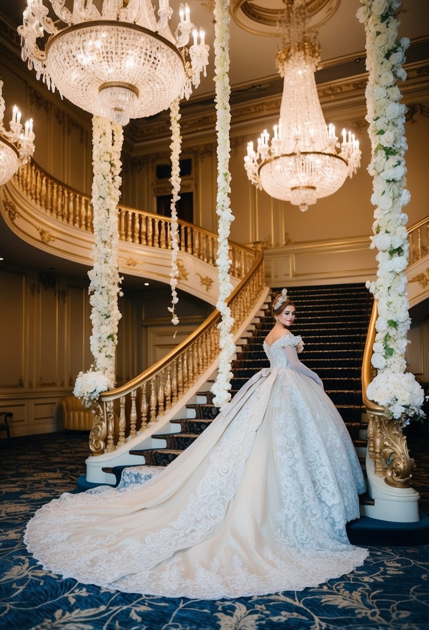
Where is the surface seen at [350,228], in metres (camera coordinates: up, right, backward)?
(1.89, 2.98, -11.38)

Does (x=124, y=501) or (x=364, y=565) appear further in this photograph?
(x=124, y=501)

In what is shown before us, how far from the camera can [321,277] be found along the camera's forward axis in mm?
11383

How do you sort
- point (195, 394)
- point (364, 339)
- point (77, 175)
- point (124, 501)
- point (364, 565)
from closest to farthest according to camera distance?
point (364, 565) < point (124, 501) < point (195, 394) < point (364, 339) < point (77, 175)

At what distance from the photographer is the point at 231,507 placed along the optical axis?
127 inches

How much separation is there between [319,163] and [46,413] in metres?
7.05

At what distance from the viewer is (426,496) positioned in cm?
462

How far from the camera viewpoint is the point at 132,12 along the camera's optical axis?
3.91m

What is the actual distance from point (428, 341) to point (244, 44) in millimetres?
6794

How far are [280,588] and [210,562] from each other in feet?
1.36

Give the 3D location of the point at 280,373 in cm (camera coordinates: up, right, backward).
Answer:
(-45, 51, -404)

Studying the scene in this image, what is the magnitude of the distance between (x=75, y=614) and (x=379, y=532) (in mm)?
2015

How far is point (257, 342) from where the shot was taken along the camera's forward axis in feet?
26.7

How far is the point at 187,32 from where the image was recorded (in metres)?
4.07

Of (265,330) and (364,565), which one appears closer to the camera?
(364,565)

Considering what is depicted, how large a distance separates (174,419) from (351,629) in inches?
146

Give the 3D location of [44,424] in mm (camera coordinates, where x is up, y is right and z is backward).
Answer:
(-2160, -3366, -10297)

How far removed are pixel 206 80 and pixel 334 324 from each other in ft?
20.6

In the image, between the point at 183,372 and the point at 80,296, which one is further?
the point at 80,296

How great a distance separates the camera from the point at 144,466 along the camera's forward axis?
512 cm

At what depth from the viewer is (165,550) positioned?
2.95m

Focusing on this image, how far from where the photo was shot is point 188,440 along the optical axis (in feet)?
17.7

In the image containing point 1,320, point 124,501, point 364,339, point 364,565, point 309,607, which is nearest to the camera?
point 309,607
